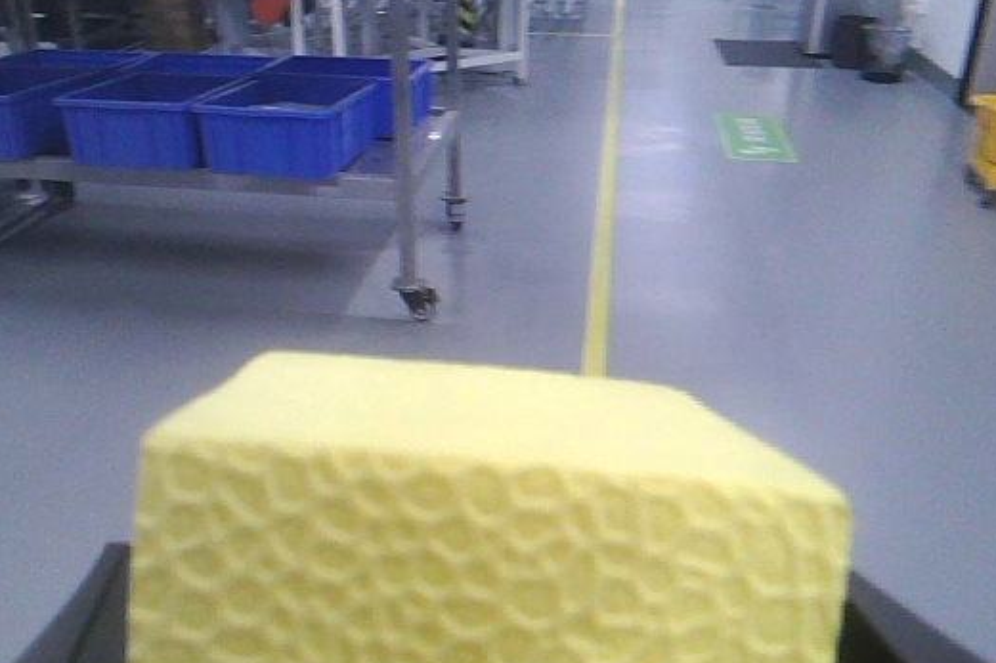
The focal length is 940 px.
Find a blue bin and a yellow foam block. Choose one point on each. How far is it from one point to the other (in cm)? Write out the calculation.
Blue bin: at (276, 125), depth ≈ 225.4 cm
Yellow foam block: at (446, 598), depth ≈ 7.3 cm
Offset in the image plane ≈ 69.0 cm
Depth offset = 225.4 - 7.3 = 218.1 cm
Total distance = √(offset in the image plane² + depth offset²) = √(69.0² + 218.1²) = 228.8 cm
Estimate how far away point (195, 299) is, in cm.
254.5
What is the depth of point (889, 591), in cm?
155.7
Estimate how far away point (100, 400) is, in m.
2.089
